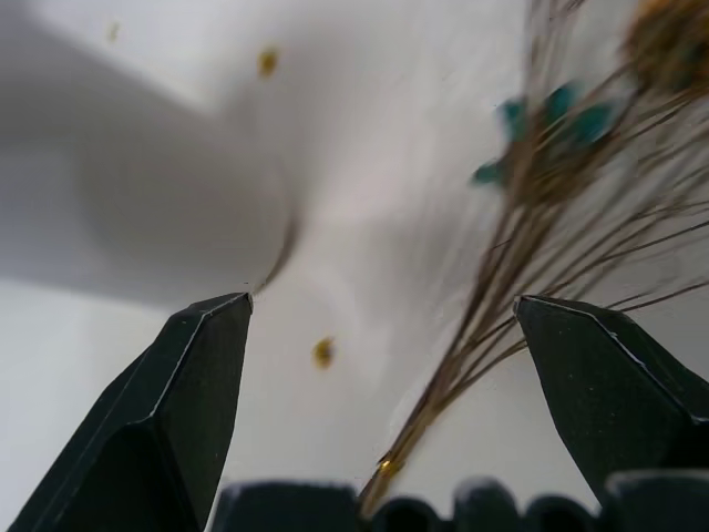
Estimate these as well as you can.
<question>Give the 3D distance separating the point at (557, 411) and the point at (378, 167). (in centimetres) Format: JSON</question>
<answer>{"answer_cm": 11.5}</answer>
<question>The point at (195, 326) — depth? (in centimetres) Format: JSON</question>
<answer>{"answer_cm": 7.3}</answer>
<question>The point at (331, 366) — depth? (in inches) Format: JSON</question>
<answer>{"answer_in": 6.6}</answer>
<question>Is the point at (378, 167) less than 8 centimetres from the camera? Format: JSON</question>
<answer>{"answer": false}</answer>
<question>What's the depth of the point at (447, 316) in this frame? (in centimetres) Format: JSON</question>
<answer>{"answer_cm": 15.7}</answer>
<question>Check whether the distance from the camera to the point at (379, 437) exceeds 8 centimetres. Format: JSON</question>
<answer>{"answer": true}</answer>
